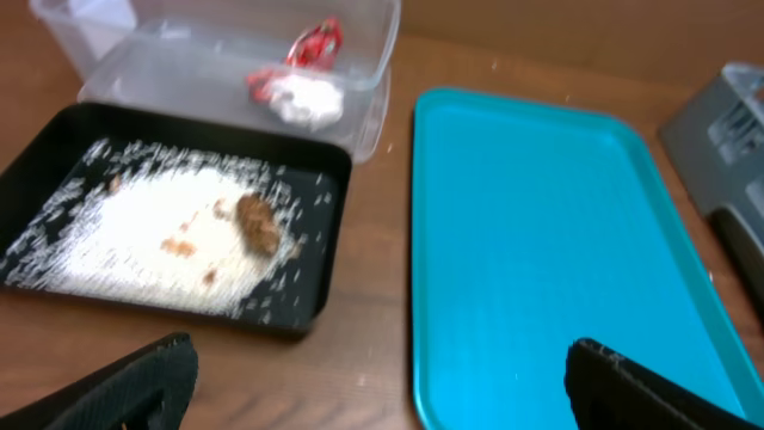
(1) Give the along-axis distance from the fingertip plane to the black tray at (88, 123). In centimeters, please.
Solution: 29.4 cm forward.
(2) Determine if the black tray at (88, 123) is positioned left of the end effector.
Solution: Yes.
